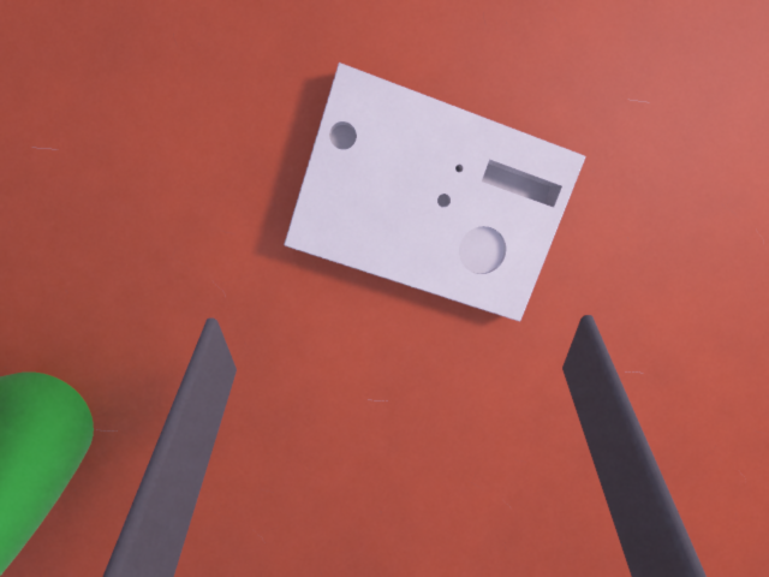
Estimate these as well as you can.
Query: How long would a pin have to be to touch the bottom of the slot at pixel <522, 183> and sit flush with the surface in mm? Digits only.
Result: 15
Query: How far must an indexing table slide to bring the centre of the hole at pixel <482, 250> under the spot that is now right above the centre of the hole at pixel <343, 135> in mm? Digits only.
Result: 95
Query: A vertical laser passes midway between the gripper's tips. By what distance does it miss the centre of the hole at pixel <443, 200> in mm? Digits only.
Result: 53
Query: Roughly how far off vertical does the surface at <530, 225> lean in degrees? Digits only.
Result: 90
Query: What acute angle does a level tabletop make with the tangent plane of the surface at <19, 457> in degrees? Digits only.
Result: 84
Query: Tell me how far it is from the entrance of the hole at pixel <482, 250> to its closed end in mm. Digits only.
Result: 4
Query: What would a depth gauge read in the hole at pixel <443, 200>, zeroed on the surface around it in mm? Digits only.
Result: 6
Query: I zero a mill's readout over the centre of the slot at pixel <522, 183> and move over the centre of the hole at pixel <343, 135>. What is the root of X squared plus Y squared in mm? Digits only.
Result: 97
